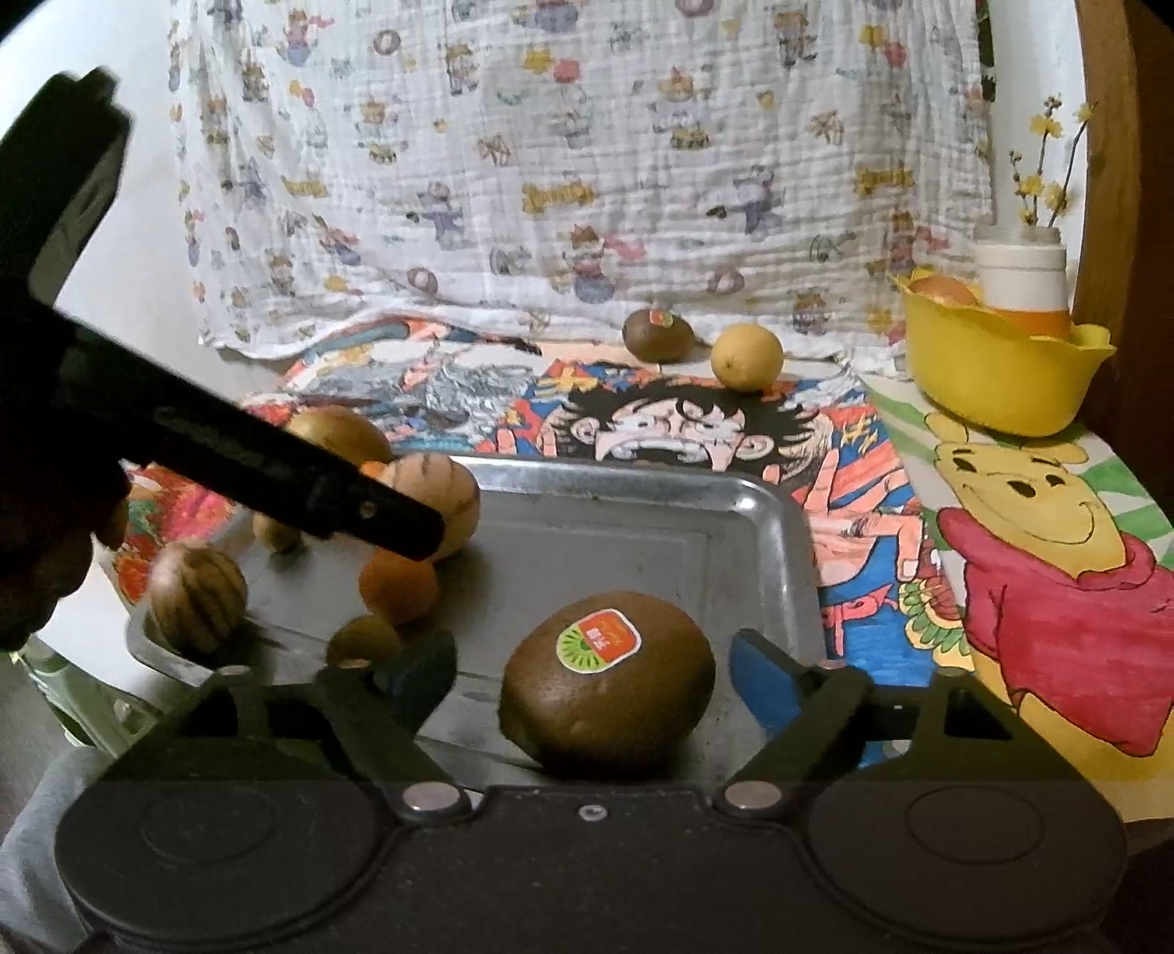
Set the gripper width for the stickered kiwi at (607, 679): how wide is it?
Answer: Close to 5.8 cm.
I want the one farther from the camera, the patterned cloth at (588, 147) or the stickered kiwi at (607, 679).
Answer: I think the patterned cloth.
